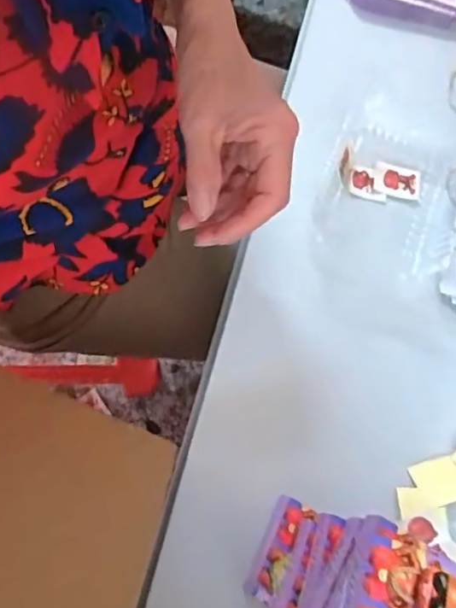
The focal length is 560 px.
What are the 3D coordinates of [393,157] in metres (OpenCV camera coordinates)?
(0.141, -0.134, 0.519)

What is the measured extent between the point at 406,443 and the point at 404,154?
0.809 feet

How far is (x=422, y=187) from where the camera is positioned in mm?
518

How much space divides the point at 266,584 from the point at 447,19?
1.709 ft

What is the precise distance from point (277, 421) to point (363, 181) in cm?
22.1

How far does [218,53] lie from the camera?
1.051 ft

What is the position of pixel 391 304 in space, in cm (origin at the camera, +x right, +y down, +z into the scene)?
(12.7, -0.4, 48.6)

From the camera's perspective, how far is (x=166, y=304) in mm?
541

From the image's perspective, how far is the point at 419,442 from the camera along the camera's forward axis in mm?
454

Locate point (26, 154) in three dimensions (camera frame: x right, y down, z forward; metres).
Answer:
(-0.100, -0.075, 0.261)

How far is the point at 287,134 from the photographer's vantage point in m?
0.32

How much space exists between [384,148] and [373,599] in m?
0.37

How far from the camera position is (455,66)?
56.1 cm

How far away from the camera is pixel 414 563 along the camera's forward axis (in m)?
0.29

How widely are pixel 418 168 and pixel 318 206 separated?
107 mm

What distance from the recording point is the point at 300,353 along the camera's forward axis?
46.0 cm

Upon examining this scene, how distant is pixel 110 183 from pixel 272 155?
4.83 inches

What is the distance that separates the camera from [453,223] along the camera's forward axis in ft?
1.67
